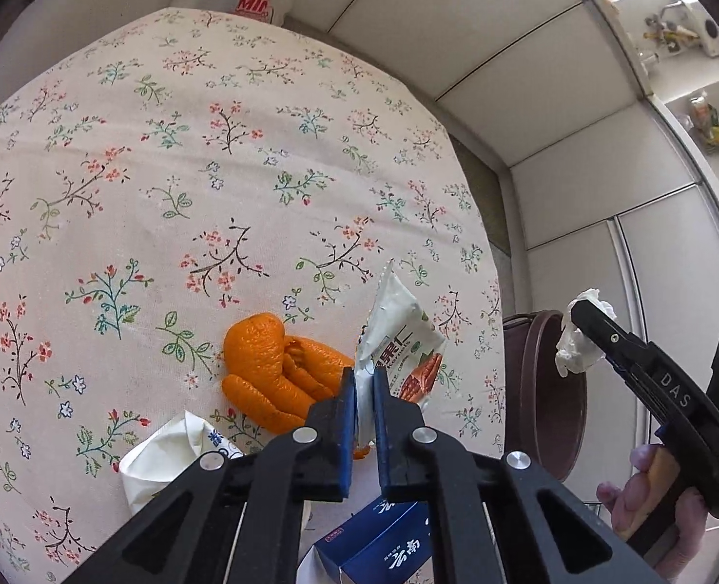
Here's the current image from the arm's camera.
Estimate the true distance between the white snack wrapper at x=400, y=332 and the point at x=285, y=271. No need to be exact.
About 9 centimeters

Next, the distance between the opened blue carton at x=380, y=561 and the point at x=573, y=413. No need to be exact.
About 45 centimeters

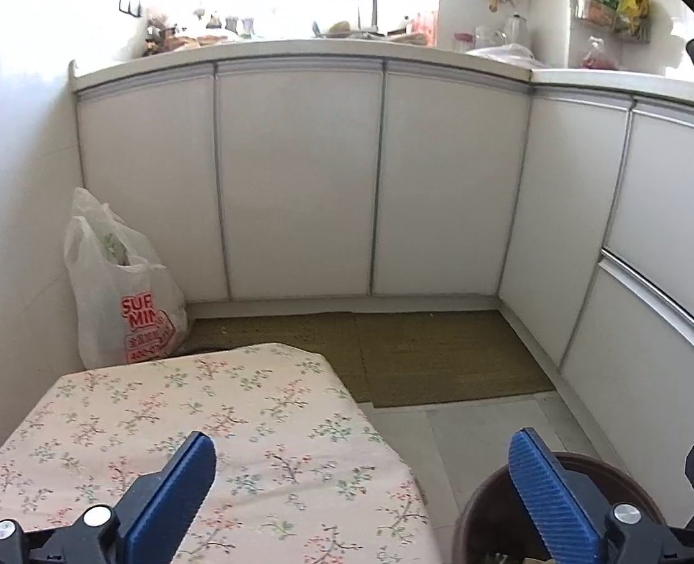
Estimate the true distance between the white plastic bag at x=122, y=294 and the point at x=478, y=504. No need to be exact.
About 83 centimeters

Next, the distance between the point at x=53, y=165 and the point at x=332, y=349. No need to be exact.
About 88 centimeters

